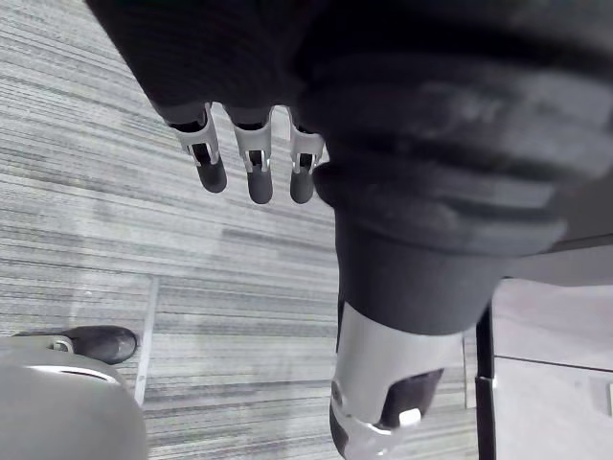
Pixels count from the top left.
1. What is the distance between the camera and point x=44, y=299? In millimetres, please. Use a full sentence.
The camera is separated from point x=44, y=299 by 472 mm.
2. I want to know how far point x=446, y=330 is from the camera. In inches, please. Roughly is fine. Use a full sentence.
From the viewpoint of this photo, point x=446, y=330 is 3 in away.
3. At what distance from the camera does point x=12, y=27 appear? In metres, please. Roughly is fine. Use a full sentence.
Relative to the camera, point x=12, y=27 sits at a depth of 0.48 m.
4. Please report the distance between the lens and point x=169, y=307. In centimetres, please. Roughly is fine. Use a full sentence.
The z-distance from the camera to point x=169, y=307 is 56 cm.
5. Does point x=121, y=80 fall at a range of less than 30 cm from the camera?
no
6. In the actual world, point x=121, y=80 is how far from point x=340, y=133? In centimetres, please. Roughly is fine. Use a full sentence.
The straight-line distance between point x=121, y=80 and point x=340, y=133 is 69 cm.
